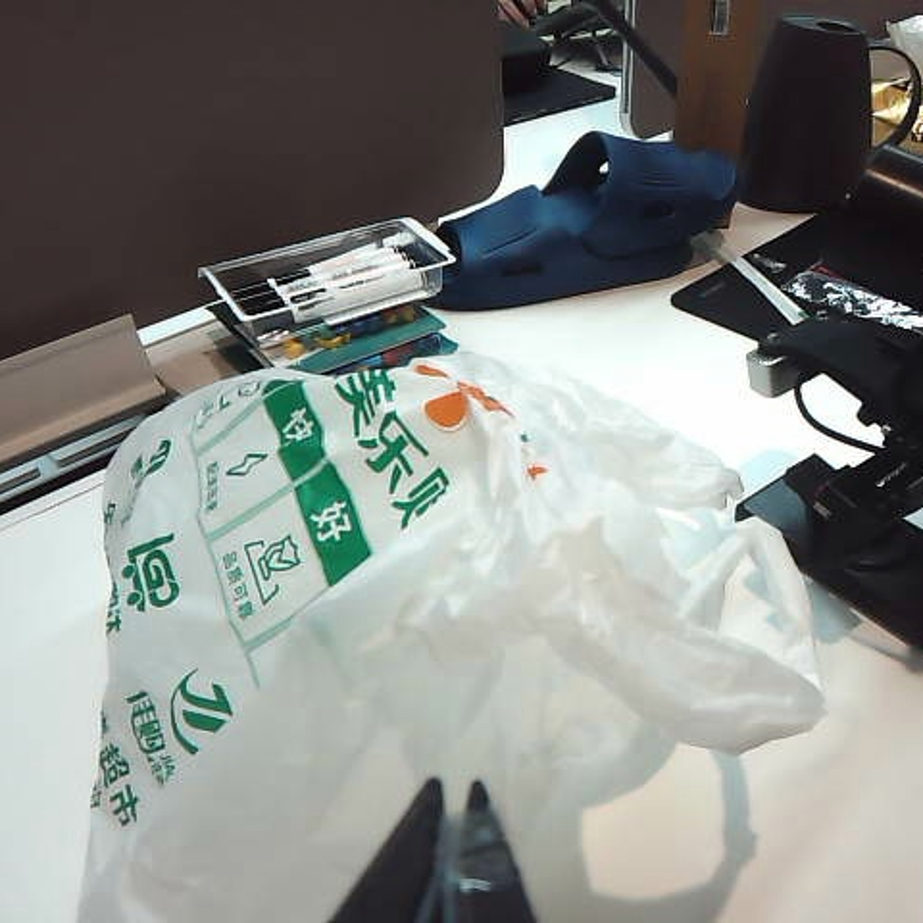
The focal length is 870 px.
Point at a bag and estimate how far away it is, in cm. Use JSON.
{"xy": [450, 568], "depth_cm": 26.9}
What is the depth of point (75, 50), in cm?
59.4
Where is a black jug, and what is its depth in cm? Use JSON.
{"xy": [810, 104], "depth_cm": 87.2}
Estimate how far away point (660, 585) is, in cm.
24.9
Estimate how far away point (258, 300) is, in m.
0.653
